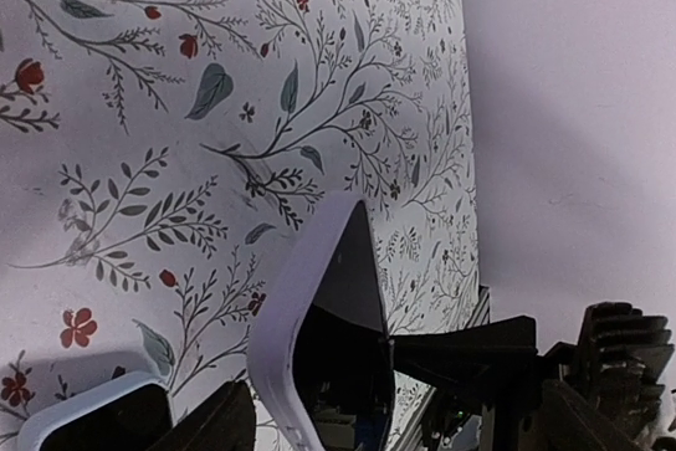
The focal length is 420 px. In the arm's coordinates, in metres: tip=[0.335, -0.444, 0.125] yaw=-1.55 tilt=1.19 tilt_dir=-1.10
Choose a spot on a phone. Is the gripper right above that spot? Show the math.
Phone: pixel (81, 437)
Spot straight below the gripper: (125, 317)
Offset right in the picture ≈ -0.039 m
Offset up in the picture ≈ -0.032 m
Picture right, in the arm's axes = (cos(yaw), sin(yaw)) = (cos(-1.55), sin(-1.55)) = (0.021, -1.000)
Picture up, in the arm's axes = (-sin(yaw), cos(yaw)) = (1.000, 0.021)
Move = offset right × picture right + offset up × picture up = -0.039 × (0.021, -1.000) + (-0.032) × (1.000, 0.021) = (-0.033, 0.038) m
Target = tip + move = (0.335, -0.444) + (-0.033, 0.038) = (0.302, -0.406) m
Length of the move = √((-0.033)² + 0.038²) = 0.050 m
Lined up (within 0.02 m)? 0.050 ≥ 0.02, so no
